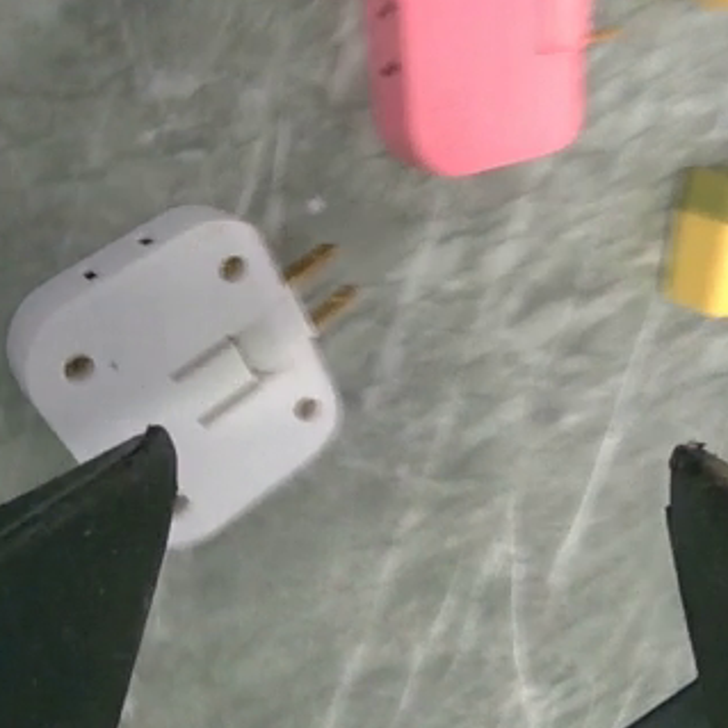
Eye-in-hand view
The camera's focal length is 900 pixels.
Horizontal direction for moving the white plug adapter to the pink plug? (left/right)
right
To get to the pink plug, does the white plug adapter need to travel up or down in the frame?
up
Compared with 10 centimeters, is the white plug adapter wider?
No
